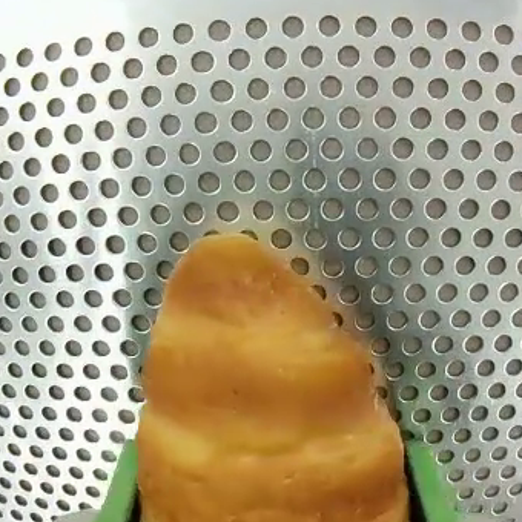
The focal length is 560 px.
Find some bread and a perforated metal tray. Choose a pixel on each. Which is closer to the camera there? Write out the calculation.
Bread: pixel (270, 482), depth ~ 9.7 cm
Perforated metal tray: pixel (442, 115), depth ~ 11.9 cm
Depths: 9.7 < 11.9
Answer: bread
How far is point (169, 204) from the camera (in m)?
0.130
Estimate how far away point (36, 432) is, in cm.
15.6
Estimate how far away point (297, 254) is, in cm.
13.2
